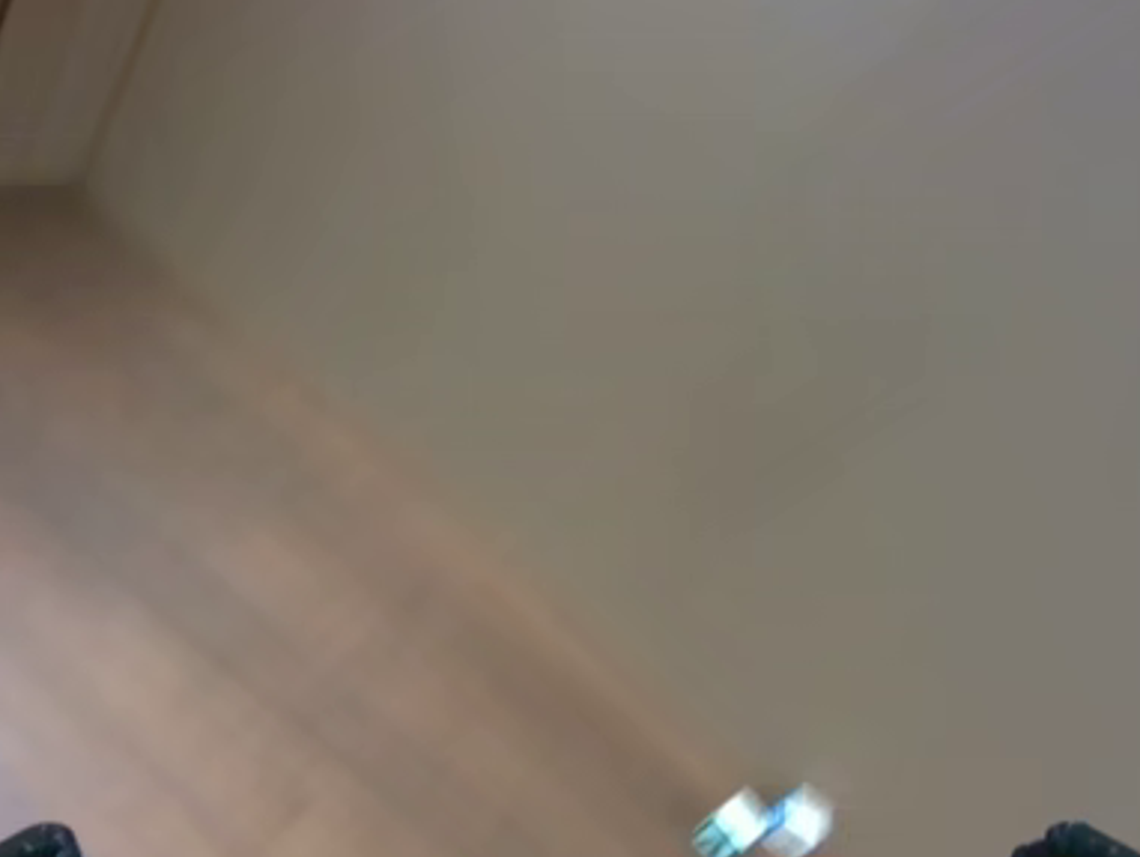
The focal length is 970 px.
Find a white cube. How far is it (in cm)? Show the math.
Position in the image: (807, 813)
Edge pixels: (770, 851), (823, 798)
Apparent size = √((823 - 770)² + (851 - 798)²) = 75 px
True size ≈ 5.6 cm
Depth = focal length · true size / apparent size = 970 · 5.6 / 75 = 72.4 cm
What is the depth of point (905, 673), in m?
0.67
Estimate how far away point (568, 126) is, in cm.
61.7
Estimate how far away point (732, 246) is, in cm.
60.6
